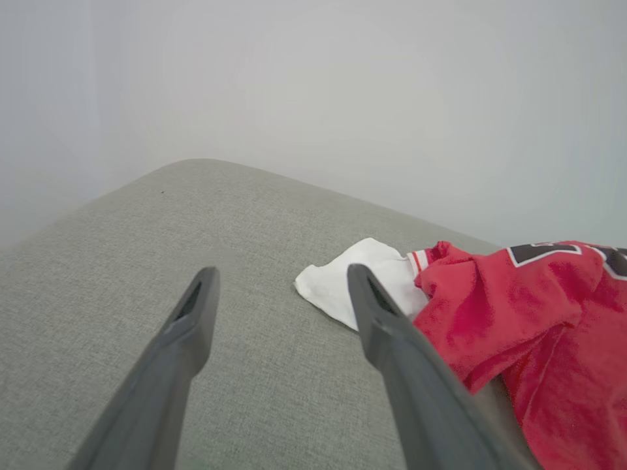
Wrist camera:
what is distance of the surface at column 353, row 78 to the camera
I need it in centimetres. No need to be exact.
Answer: Estimated at 57 cm.
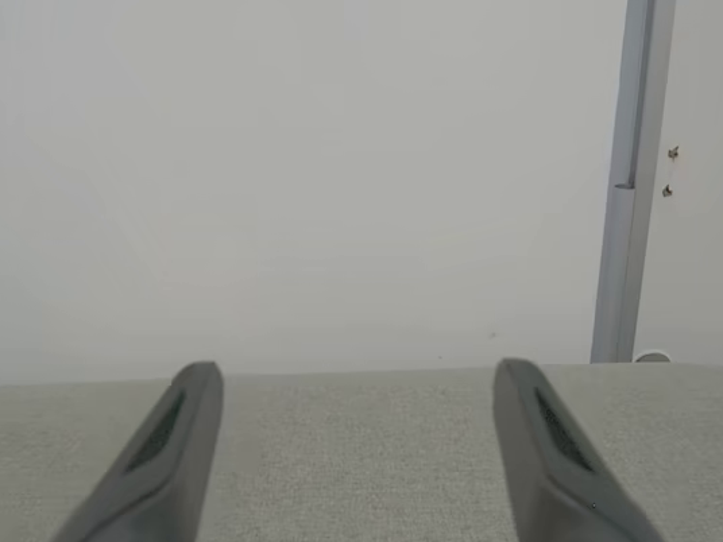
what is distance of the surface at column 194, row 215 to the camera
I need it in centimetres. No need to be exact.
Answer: Estimated at 63 cm.
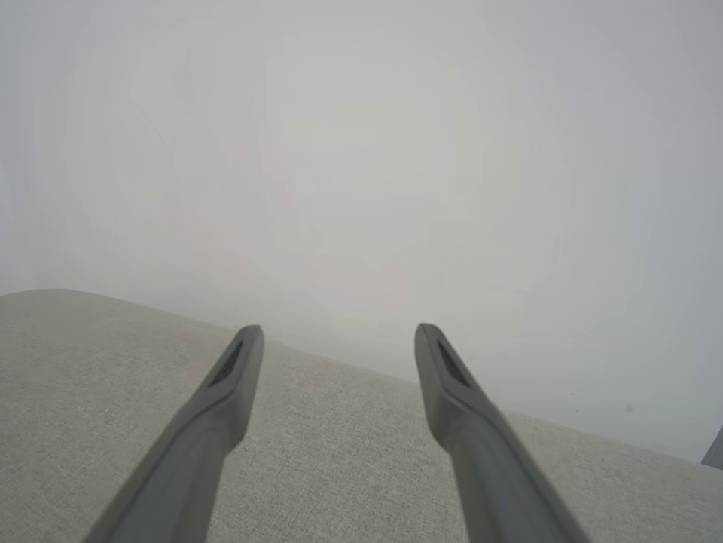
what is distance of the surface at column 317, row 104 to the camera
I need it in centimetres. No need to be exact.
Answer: Estimated at 49 cm.
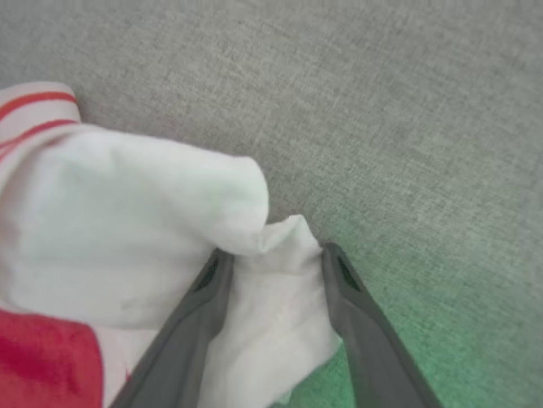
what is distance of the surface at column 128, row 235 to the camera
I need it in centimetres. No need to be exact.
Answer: Estimated at 9 cm.
